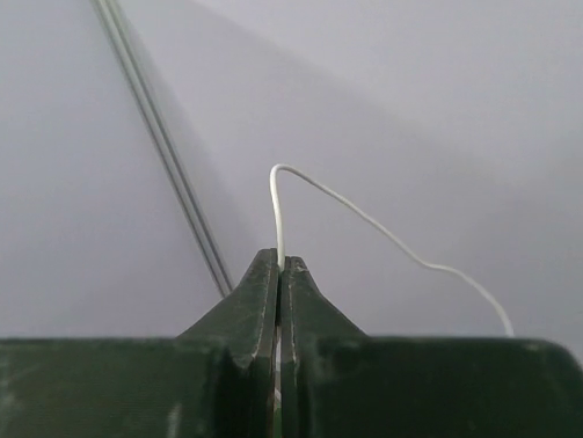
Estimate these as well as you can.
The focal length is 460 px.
Prompt: what depth is point (150, 46) at
Response: About 32.4 in

Prompt: Compute the depth of point (57, 97) in camera coordinates.
Response: About 30.1 in

Prompt: Looking at this photo, what's the depth of point (272, 322)?
Response: About 3.5 in

Prompt: Find the real distance, not the image one, between point (150, 46) and point (432, 179).
Response: About 22.3 in

